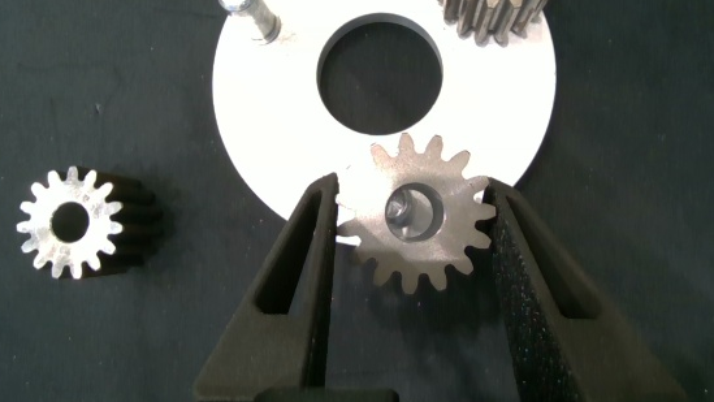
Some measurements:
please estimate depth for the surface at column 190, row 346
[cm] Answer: 17.3 cm
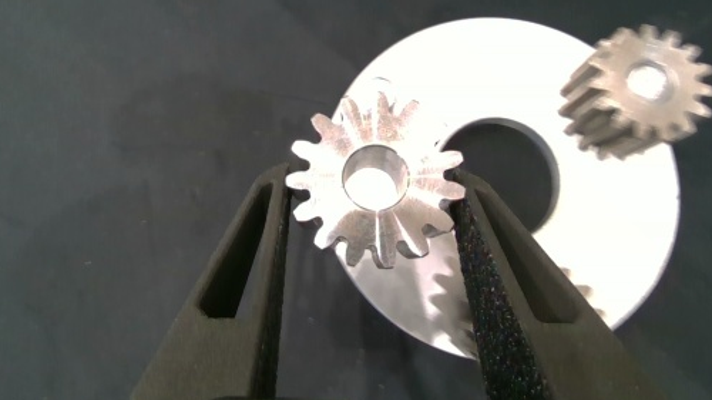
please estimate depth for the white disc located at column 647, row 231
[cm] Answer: 18.3 cm
